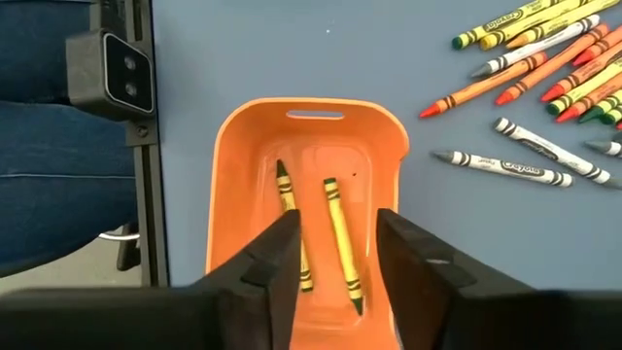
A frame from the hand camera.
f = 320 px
Q1. From the camera's view, the space between the yellow-green crayon at (344, 247) and the grey-white crayon at (547, 176) lies on which side of the yellow-green crayon at (344, 247), right or left?
A1. right

Q2. Looking from the camera, where would a wedge on the yellow-green crayon at (344, 247) stop it from drifting sideways into the grey-white crayon at (547, 176), left or right?
A2. right

